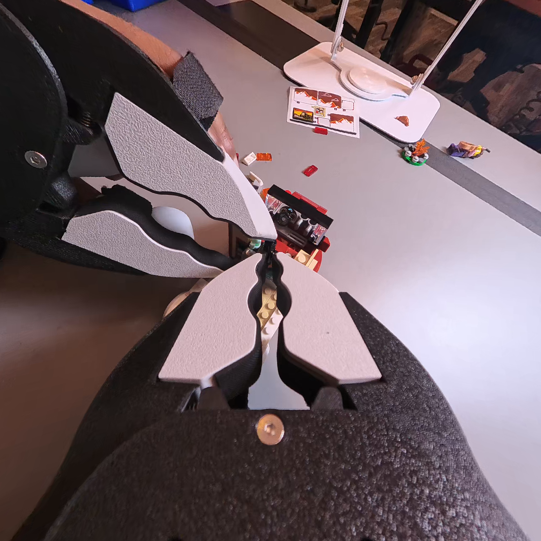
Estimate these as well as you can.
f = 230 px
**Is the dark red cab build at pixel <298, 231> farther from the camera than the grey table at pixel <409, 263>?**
no

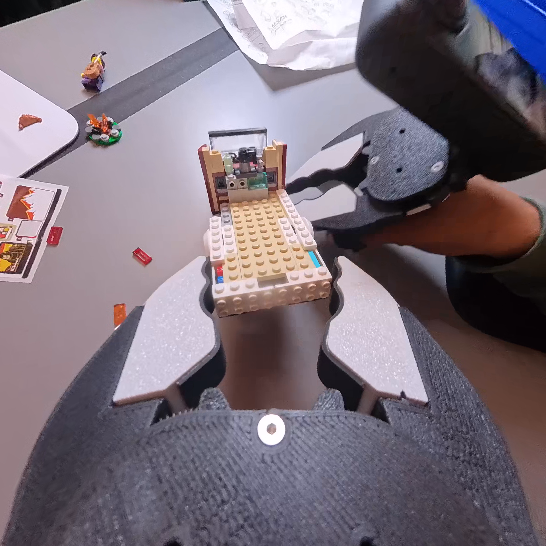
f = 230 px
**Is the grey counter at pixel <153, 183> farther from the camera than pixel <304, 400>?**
yes

